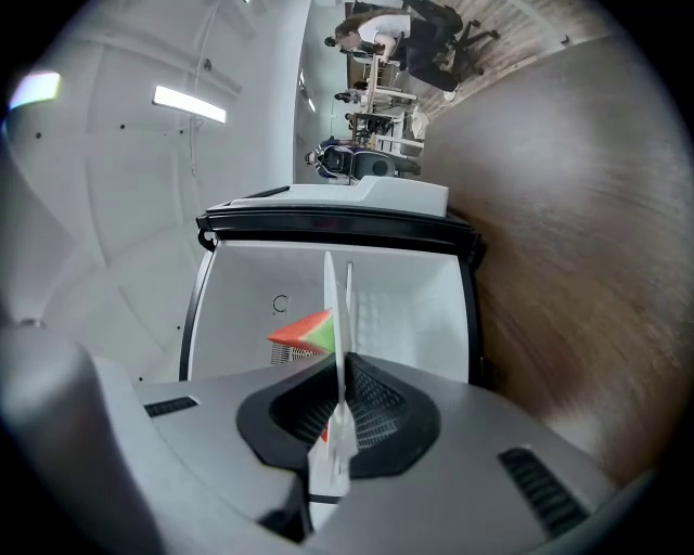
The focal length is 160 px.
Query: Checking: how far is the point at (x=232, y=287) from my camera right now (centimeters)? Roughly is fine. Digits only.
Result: 29
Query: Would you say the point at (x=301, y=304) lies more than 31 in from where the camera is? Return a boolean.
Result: false
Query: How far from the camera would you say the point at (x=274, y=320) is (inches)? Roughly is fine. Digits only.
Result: 16
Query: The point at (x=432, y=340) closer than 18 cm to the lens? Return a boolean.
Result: false
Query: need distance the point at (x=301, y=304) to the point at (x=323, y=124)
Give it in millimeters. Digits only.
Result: 4461
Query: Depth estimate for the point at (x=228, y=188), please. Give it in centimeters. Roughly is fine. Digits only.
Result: 282
